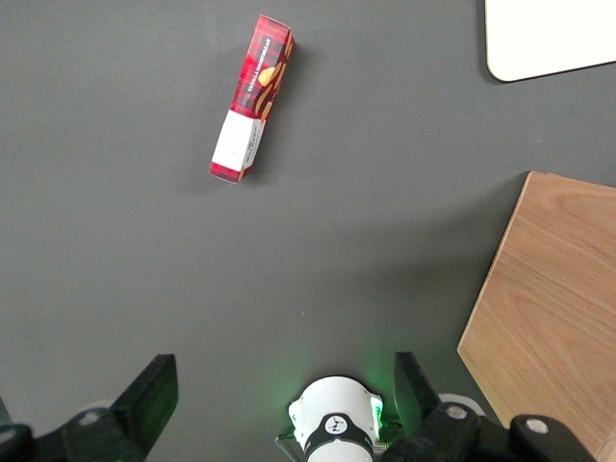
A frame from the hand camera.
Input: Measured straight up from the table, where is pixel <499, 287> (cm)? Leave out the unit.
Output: 5.6
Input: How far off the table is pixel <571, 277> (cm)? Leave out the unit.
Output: 18.3
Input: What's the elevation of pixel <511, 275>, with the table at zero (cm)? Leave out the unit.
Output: 7.3
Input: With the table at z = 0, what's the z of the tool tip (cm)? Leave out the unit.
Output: 47.1
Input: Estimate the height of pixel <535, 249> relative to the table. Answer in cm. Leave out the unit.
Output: 9.7
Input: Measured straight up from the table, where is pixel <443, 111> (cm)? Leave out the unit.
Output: 0.0
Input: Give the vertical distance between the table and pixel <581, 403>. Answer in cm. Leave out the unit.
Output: 27.3
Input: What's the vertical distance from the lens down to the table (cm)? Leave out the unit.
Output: 61.1
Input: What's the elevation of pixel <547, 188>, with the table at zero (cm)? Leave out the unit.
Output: 6.5
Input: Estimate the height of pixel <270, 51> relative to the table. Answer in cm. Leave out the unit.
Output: 9.7
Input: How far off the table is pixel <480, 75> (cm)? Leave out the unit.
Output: 0.0
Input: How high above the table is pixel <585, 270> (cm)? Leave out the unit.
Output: 19.8
